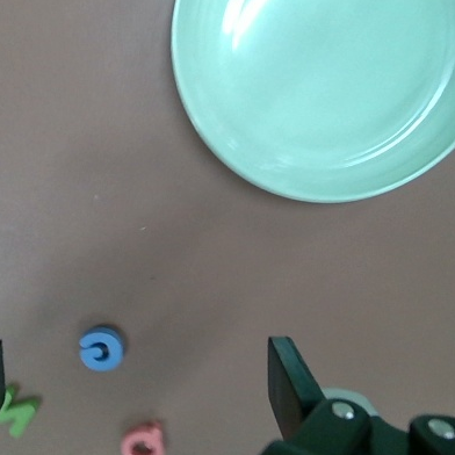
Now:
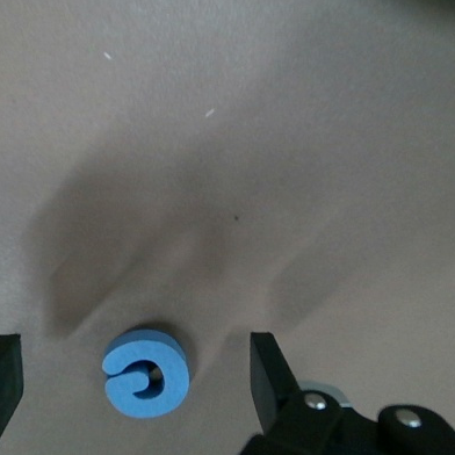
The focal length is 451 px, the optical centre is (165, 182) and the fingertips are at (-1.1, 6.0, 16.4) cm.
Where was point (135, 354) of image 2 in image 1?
[96, 339]
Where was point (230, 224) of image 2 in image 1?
[148, 281]
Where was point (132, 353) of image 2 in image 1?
[94, 338]
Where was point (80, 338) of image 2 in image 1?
[62, 328]
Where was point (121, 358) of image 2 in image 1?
[89, 340]
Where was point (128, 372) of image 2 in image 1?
[92, 347]
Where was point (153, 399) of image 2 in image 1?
[104, 362]
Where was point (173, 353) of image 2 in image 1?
[113, 340]
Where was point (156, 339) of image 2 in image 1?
[105, 332]
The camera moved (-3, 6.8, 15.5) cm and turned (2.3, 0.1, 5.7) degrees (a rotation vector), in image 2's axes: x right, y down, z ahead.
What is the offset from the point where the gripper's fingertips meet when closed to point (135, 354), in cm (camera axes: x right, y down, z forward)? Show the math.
In image 1: (96, 339)
Lens distortion: small, but there's too little parallax to triangulate reliably
Estimated depth ≈ 15.8 cm
Right of the camera = (x - centre x) * depth / focal length = (135 - 165) * 15.8 / 451 = -1.1 cm
Down from the camera = (y - centre y) * depth / focal length = (354 - 182) * 15.8 / 451 = 6.0 cm
From the fingertips = (right, down, depth) - fingertips = (-1.1, 6.0, 15.8) - (-1.1, 6.0, 16.4) = (0.0, 0.0, -0.6) cm
Would closing now pinch that exact spot? yes
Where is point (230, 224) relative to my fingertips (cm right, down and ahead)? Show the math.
In image 1: (148, 281)
Lens distortion: small
With the camera's turn undone = (148, 281) rotated by (-2.3, -0.1, -5.7) degrees = (158, 301)
Parallax in y = 301 - 224 = 77 px
Pixels from centre = 301 - 182 = 119 px
Depth = (focal length * move down - pixels from centre * move ahead) / parallax = (451 * 6.8 - 119 * 15.5) / 77 = (3066.8 - 1844.5) / 77 = 1222.3 / 77 = 15.9 cm
Right of the camera = (x - centre x) * depth / focal length = (230 - 165) * 15.9 / 451 = 2.3 cm
Down from the camera = (y - centre y) * depth / focal length = (224 - 182) * 15.9 / 451 = 1.5 cm
From the fingertips = (right, down, depth) - fingertips = (2.3, 1.5, 15.9) - (-1.1, 6.0, 16.4) = (3.4, -4.5, -0.5) cm
Would closing now pinch that exact spot? no
